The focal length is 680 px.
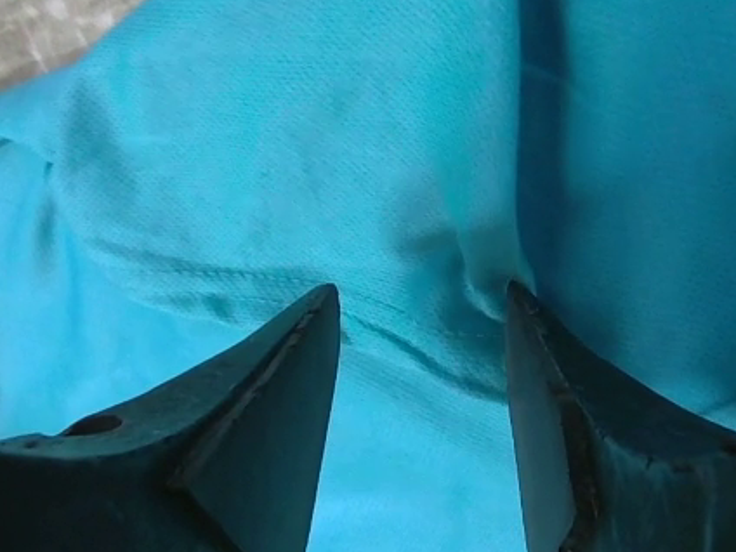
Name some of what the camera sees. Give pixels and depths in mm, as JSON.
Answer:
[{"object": "cloth", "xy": [396, 117], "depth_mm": 137}]

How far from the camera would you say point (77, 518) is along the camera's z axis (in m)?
0.054

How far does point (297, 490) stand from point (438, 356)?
0.058 meters

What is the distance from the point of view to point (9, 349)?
1.045ft

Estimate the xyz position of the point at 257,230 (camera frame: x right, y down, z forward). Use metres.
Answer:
(-0.027, -0.012, 0.176)

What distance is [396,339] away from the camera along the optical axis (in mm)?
167

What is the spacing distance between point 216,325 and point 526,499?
0.410 feet

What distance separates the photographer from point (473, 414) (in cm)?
17.1

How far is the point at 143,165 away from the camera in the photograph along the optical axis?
0.184m

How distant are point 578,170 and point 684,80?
26 mm

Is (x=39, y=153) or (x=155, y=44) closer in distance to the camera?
(x=155, y=44)

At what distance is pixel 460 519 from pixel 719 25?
151 mm

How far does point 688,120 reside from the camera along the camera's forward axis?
0.106 metres

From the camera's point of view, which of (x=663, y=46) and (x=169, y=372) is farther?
(x=169, y=372)

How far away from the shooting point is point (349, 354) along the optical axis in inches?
7.25

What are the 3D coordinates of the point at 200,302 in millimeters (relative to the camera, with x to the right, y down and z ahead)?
(-45, 7, 195)

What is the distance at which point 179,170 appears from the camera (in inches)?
7.08

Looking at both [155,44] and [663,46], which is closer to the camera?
[663,46]
